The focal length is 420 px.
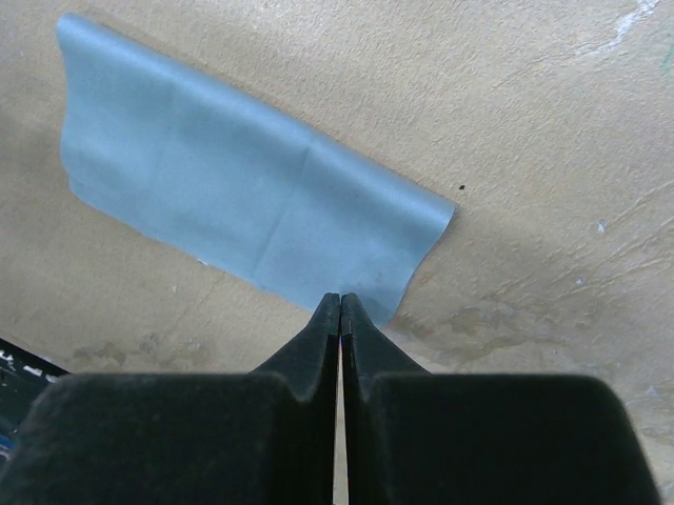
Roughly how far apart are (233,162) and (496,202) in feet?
0.30

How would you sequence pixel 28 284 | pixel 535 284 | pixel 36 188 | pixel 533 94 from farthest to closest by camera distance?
pixel 28 284
pixel 36 188
pixel 535 284
pixel 533 94

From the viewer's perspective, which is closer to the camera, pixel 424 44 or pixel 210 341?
pixel 424 44

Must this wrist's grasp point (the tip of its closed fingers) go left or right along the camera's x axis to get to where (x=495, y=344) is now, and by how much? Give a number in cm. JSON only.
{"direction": "right", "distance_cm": 5.9}

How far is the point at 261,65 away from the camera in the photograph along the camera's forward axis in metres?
0.13

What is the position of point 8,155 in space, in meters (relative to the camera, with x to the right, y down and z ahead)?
(-0.134, -0.041, 0.164)

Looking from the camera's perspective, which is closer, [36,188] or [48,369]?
[36,188]

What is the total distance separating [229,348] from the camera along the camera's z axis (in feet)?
0.60

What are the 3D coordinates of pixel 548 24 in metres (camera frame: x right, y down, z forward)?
(0.058, -0.066, 0.116)

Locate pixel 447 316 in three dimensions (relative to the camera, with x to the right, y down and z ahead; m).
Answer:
(0.039, 0.022, 0.157)

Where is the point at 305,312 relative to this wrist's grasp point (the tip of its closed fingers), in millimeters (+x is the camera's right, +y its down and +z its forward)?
(-14, 6, 18)

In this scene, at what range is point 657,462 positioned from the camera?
0.17 m

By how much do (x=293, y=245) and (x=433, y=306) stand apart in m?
0.06

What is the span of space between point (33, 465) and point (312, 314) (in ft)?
0.45

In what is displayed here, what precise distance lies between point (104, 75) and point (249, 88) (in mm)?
54

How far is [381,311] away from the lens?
15.9 centimetres

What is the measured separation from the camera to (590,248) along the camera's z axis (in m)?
0.14

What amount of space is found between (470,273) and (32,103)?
175mm

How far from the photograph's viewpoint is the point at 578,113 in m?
0.12

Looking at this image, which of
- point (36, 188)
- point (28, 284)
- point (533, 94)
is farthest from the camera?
point (28, 284)

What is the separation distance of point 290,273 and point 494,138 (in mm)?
87

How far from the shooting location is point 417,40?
0.12 metres

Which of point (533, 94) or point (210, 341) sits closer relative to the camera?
point (533, 94)

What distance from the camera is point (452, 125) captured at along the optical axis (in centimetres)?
13.1

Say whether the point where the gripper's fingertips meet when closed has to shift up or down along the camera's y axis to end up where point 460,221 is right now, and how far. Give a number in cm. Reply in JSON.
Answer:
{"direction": "up", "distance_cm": 2.8}

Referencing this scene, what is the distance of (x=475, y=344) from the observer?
0.521 feet

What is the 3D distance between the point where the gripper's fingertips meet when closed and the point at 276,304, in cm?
3.2
